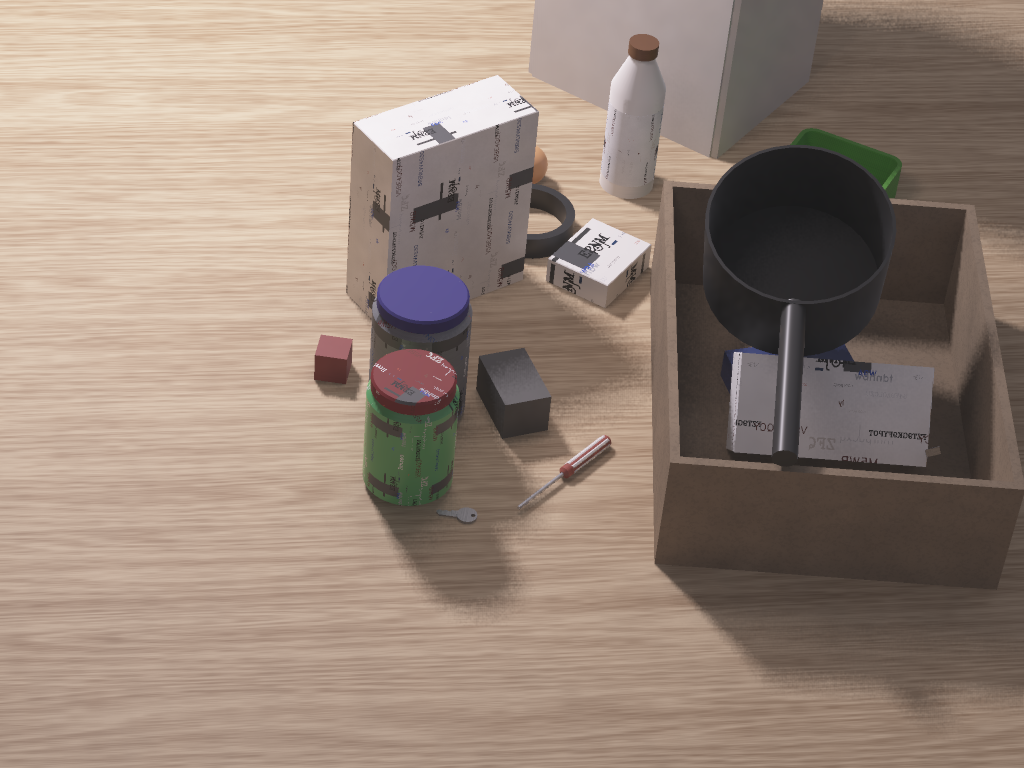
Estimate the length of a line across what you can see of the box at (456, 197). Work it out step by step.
Physical size ≈ 17.7 cm
Endpoints: (350, 193), (530, 200)
Apparent size = √((530 - 350)² + (200 - 193)²) = 180 px
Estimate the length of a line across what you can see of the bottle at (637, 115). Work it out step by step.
Physical size ≈ 5.4 cm
Endpoints: (608, 112), (661, 119)
Apparent size = √((661 - 608)² + (119 - 112)²) = 53 px
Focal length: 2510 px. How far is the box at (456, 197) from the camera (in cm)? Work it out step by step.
Depth = focal length · physical size / apparent size = 2510 · 17.7 / 180 = 246.8 cm
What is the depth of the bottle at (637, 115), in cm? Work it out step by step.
Depth = focal length · physical size / apparent size = 2510 · 5.4 / 53 = 255.7 cm
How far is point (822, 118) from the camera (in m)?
2.716
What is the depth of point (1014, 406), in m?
2.375
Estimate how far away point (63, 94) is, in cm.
264.5
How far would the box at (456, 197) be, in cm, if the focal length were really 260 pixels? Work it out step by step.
Depth = focal length · physical size / apparent size = 260 · 17.7 / 180 = 25.6 cm
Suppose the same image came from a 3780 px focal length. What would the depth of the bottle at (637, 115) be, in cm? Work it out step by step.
Depth = focal length · physical size / apparent size = 3780 · 5.4 / 53 = 385.1 cm
